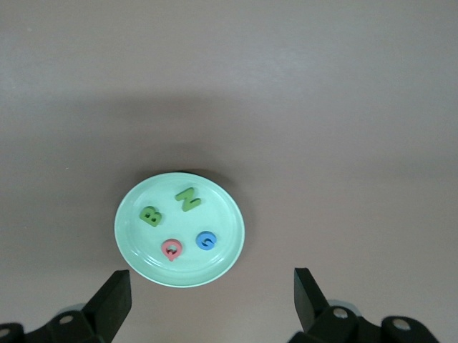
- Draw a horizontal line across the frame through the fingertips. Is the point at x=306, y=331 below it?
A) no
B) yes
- B)
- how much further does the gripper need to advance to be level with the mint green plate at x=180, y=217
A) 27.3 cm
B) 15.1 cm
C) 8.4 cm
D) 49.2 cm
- A)
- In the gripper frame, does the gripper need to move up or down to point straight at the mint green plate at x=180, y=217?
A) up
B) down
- B)
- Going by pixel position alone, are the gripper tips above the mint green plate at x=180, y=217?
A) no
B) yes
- A)
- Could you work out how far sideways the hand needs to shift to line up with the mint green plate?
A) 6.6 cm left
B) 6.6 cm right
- A)
